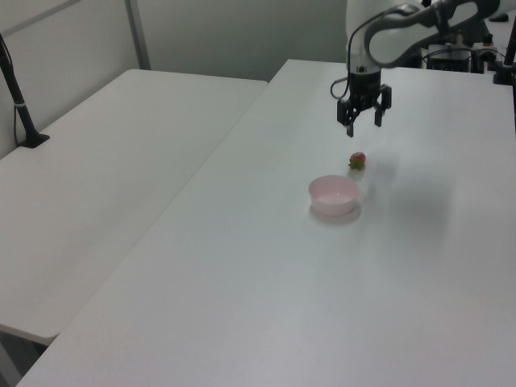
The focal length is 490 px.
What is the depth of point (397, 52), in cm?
97.1
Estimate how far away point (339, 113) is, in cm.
121.1
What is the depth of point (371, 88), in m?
1.156
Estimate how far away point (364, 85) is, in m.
1.151
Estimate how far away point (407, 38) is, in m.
0.951
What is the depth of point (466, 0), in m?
0.881
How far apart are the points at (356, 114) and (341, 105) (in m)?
0.048
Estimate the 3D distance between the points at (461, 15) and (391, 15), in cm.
14.4
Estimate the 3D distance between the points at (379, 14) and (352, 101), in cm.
21.2
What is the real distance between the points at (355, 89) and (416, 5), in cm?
22.3
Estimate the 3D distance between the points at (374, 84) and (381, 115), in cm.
12.1
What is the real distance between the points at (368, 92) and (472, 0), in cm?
32.5
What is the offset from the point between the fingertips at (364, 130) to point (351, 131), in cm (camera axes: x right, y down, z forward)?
-3.9, 0.6, -2.9
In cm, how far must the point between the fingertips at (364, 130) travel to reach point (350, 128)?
5.2
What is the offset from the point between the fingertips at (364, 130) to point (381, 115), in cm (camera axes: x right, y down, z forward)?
4.2, -3.5, -1.5
